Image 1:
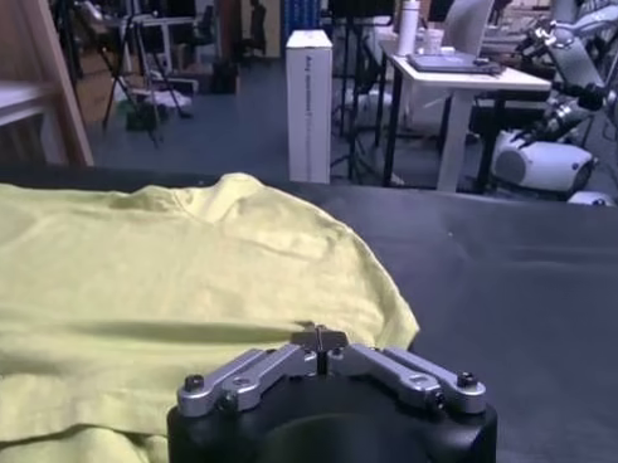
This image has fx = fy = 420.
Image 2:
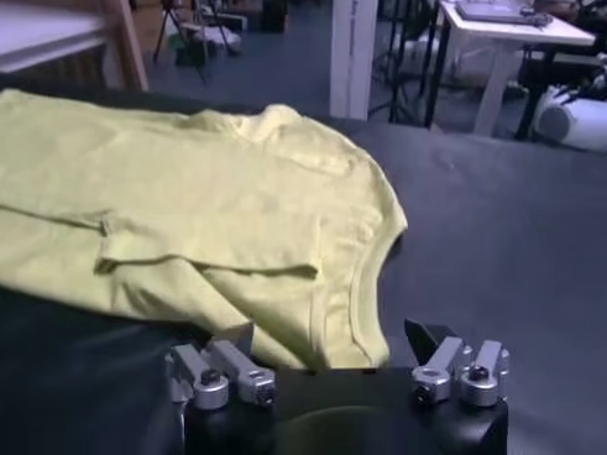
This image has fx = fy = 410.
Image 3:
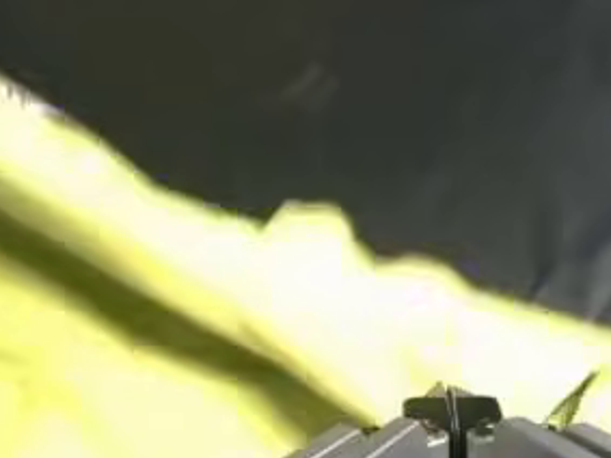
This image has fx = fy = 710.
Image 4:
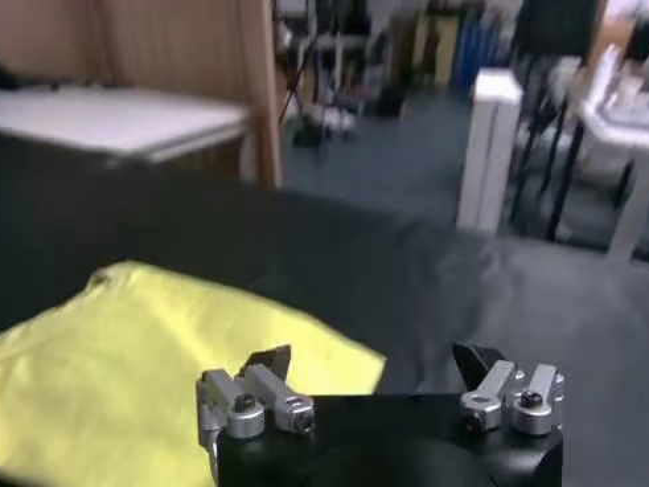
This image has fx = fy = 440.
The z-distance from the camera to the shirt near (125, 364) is 34.7 cm.
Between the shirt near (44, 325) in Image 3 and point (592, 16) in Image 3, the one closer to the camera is the shirt near (44, 325) in Image 3.
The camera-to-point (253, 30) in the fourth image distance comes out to 137.7 cm.
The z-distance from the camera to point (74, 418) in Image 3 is 28.2 cm.
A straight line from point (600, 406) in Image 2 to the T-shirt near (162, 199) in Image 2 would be 37.0 cm long.
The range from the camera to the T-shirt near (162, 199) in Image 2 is 38.9 cm.
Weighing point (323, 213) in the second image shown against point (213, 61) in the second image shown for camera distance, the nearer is point (323, 213) in the second image shown.
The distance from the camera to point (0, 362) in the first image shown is 24.5 cm.
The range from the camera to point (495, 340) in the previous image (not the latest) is 27.6 cm.
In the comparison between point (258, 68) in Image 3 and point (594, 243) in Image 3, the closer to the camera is point (594, 243) in Image 3.
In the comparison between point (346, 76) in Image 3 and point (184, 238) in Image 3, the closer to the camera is point (184, 238) in Image 3.
